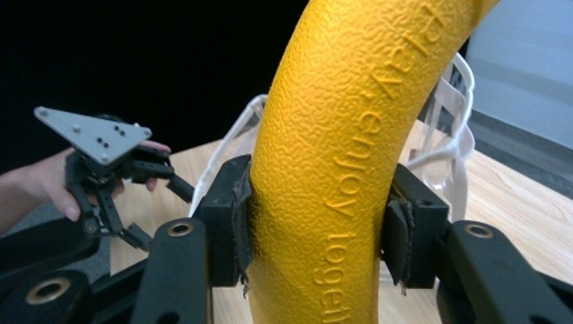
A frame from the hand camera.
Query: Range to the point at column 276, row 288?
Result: Roughly 81 mm
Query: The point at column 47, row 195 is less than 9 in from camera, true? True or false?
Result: False
